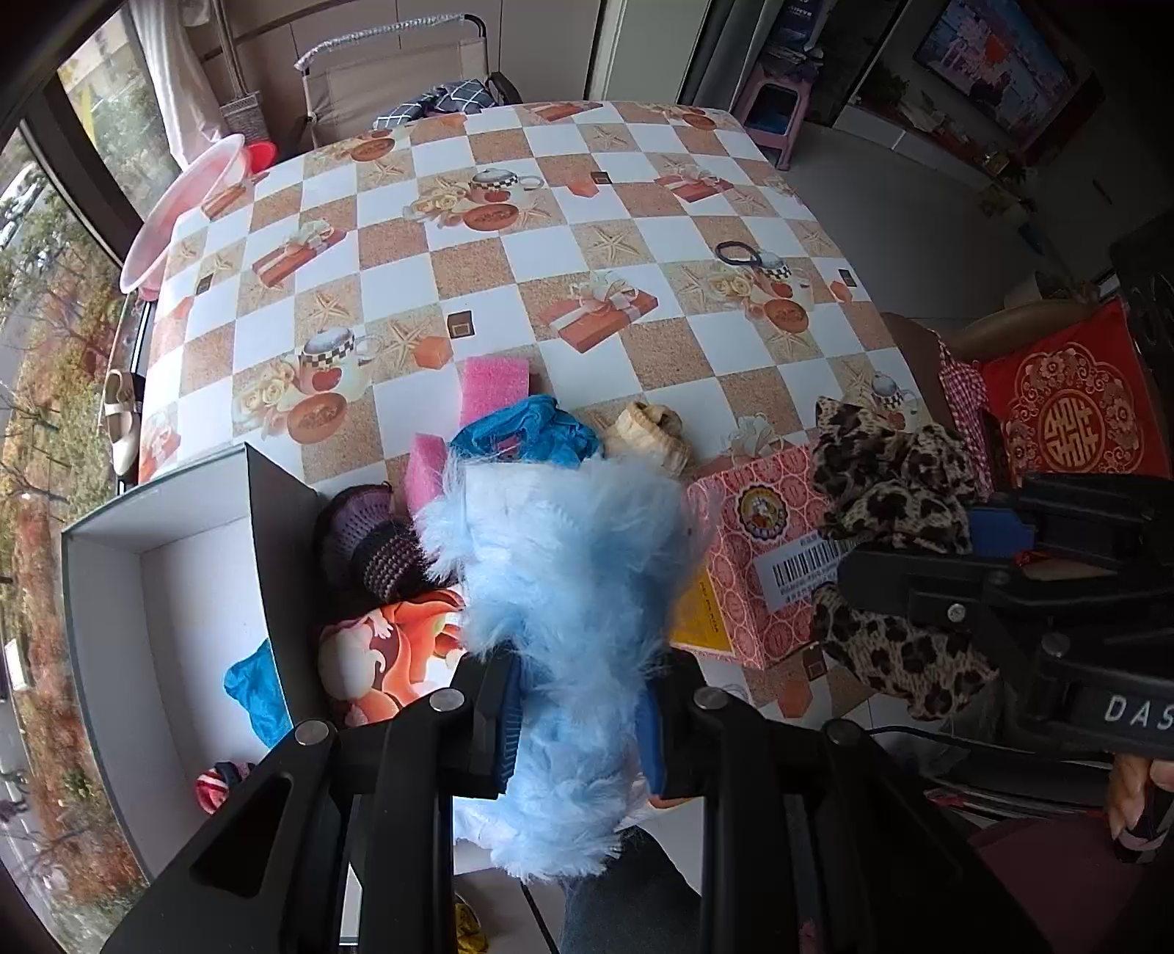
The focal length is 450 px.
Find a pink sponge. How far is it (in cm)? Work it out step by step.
Position in the image: (492, 386)
Edge pixels: (460, 391), (530, 391)
Size in the image = 530 - 460 = 70 px
Actual size ~ 4.8 cm
Distance from the camera = focal length * actual size / size in the image = 450 * 4.8 / 70 = 30.9 cm
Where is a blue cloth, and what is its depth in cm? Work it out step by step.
Position in the image: (529, 437)
Edge pixels: (470, 424), (595, 434)
Size in the image = sqrt((595 - 470)**2 + (434 - 424)**2) = 125 px
Actual size ~ 7.4 cm
Distance from the camera = focal length * actual size / size in the image = 450 * 7.4 / 125 = 26.6 cm
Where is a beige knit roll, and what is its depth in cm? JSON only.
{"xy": [650, 434], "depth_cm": 26.5}
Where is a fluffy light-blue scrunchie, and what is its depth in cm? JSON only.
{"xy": [566, 588], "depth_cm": 8.0}
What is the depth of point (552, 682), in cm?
8.9
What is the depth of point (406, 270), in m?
0.336
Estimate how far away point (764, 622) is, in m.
0.150
